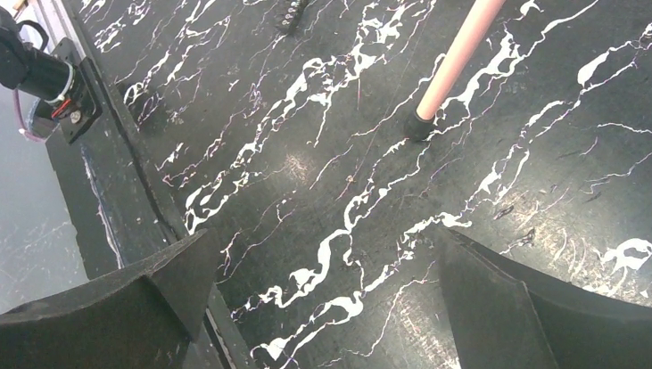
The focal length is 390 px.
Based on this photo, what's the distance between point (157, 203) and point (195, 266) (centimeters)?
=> Around 34.2 cm.
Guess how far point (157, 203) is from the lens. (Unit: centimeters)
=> Around 43.4 cm.
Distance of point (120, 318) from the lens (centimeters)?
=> Around 8.1 cm.
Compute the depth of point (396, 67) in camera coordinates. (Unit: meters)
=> Around 0.331 m.
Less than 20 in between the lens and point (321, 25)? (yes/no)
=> Yes.
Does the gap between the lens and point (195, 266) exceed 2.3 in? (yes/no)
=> Yes.
